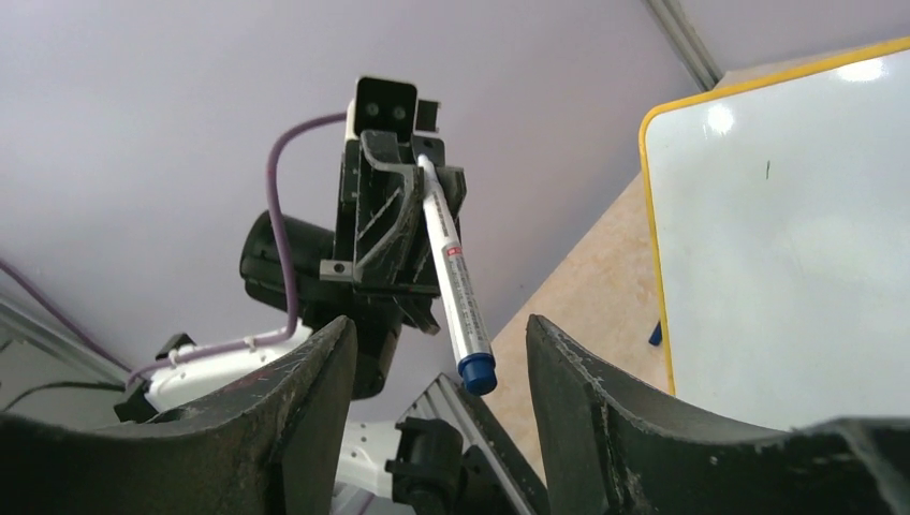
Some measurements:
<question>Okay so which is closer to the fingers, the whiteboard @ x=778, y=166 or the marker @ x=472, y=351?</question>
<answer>The marker</answer>
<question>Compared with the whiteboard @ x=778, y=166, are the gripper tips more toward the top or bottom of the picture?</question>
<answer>Bottom</answer>
